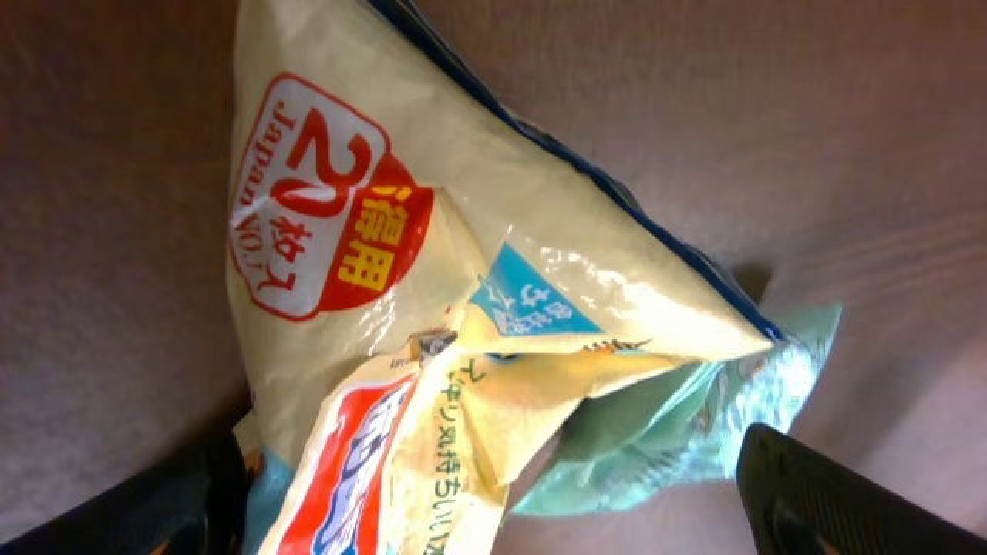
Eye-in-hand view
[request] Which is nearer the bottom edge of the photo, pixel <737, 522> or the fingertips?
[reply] Pixel <737, 522>
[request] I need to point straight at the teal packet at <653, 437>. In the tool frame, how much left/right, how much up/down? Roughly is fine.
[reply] Right by 5cm; down by 4cm
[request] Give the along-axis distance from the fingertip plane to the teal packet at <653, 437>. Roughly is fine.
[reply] 5cm
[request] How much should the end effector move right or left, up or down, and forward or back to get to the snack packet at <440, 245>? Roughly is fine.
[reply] Left by 1cm; up by 4cm; forward by 2cm
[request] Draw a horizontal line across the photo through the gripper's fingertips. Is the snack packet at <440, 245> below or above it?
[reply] Above
